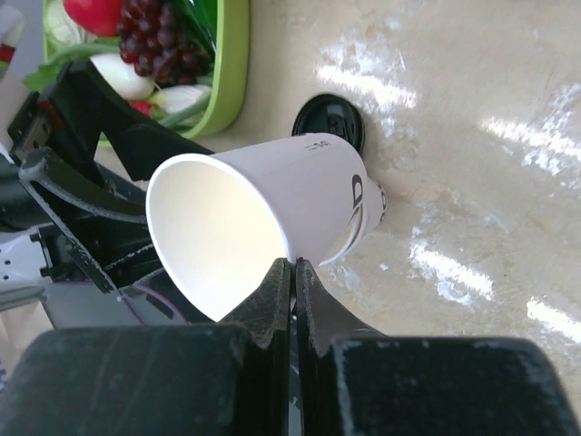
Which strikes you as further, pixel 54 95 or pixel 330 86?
pixel 330 86

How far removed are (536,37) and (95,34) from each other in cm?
51.4

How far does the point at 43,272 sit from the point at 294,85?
390 millimetres

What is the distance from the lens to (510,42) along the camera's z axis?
1.029 ft

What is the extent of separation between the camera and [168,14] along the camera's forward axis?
1.334 feet

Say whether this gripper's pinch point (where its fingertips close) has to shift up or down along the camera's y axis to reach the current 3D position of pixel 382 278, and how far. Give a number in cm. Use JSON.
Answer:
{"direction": "down", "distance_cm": 4.3}

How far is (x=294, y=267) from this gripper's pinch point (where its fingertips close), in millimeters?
16

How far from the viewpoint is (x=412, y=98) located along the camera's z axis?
0.360m

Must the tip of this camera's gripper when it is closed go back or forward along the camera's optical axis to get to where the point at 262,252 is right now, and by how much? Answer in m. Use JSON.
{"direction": "forward", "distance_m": 0.056}

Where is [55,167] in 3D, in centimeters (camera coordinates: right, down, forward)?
(-11.9, -2.7, 17.3)

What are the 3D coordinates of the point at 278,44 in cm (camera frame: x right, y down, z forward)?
(-2.4, -21.8, 43.1)

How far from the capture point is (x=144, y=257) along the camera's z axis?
9.25 inches

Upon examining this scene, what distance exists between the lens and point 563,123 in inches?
11.85

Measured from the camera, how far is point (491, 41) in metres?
0.321

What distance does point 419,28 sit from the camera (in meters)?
0.350

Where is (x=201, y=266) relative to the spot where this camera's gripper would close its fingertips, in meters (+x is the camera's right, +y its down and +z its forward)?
(-0.051, 0.005, 0.043)

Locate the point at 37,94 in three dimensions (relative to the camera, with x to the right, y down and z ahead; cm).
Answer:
(-16.1, -8.0, 21.8)

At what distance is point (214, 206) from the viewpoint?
0.639 feet

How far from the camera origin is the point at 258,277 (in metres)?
0.197

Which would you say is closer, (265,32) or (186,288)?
(186,288)

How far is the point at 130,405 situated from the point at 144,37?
1.567ft

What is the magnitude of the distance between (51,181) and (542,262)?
374 millimetres

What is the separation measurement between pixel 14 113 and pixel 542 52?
15.43 inches

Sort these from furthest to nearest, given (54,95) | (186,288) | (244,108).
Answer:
(244,108)
(54,95)
(186,288)

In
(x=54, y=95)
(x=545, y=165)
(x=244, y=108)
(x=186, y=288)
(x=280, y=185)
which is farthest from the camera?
(x=244, y=108)

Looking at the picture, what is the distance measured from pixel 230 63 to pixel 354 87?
14.1 cm

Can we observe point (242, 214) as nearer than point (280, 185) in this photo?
No
